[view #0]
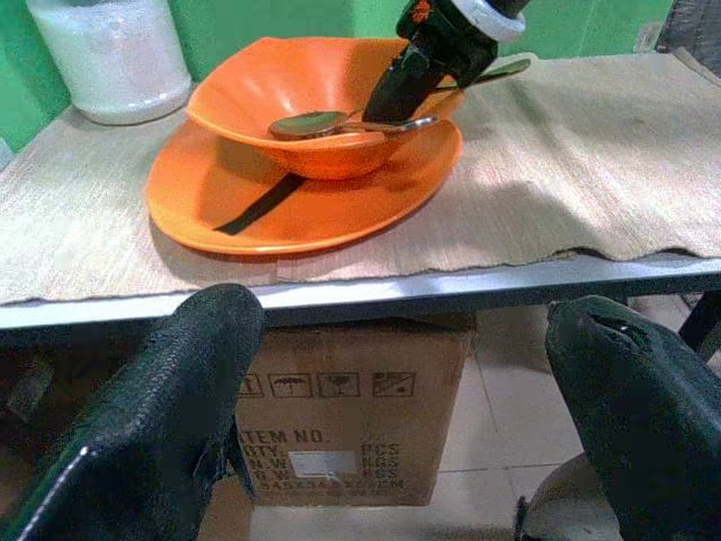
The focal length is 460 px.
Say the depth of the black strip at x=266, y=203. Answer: Depth: 11.9 inches.
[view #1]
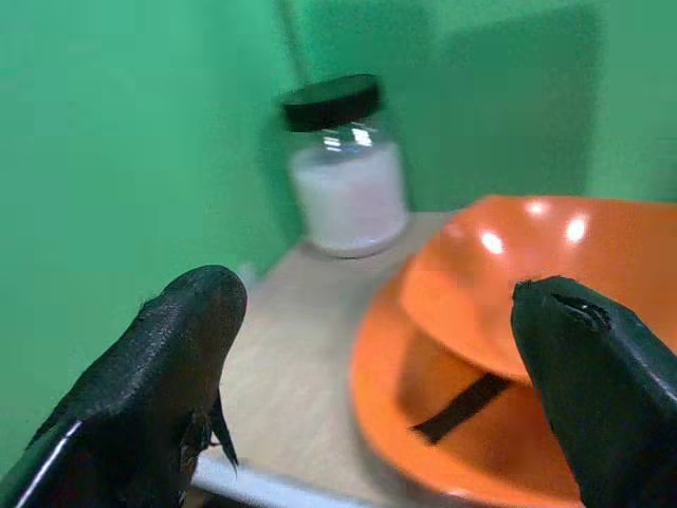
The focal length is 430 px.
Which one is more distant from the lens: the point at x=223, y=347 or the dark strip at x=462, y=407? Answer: The more distant is the dark strip at x=462, y=407.
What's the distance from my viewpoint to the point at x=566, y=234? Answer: Estimated at 11.9 inches.
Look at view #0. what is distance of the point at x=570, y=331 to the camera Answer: It's 3.6 inches away.
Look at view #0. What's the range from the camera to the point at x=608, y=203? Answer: 11.9 inches from the camera.
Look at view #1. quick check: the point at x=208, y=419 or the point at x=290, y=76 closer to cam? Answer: the point at x=208, y=419
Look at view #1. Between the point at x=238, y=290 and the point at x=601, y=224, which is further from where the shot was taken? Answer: The point at x=601, y=224 sits farther back.
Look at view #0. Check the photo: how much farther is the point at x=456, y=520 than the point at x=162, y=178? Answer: Approximately 16.4 inches.
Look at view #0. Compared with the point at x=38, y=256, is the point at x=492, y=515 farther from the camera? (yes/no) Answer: yes
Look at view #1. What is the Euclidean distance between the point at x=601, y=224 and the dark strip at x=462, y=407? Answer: Around 6.2 inches, point to point.
